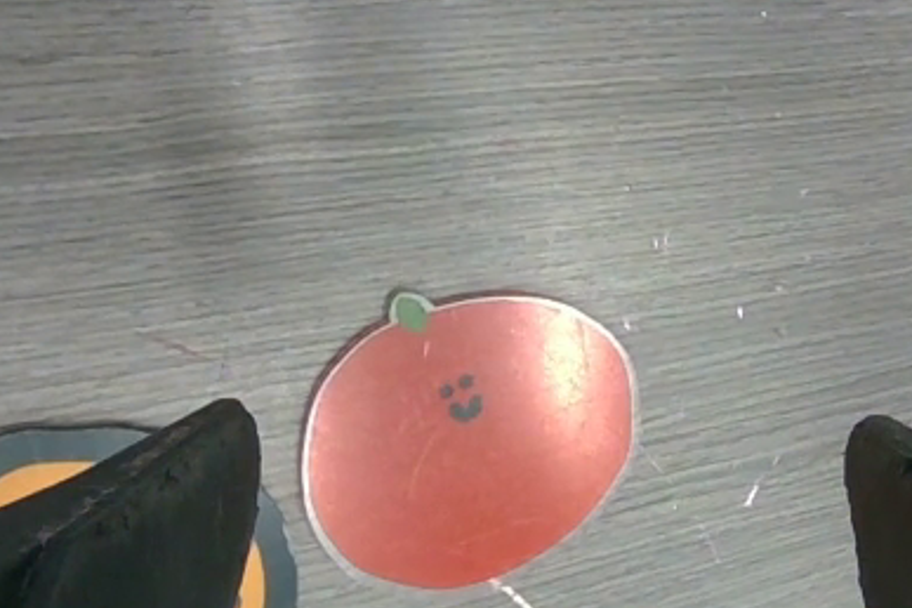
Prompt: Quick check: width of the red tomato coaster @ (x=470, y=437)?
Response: ~0.089 m

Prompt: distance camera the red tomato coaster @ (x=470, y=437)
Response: ~0.256 m

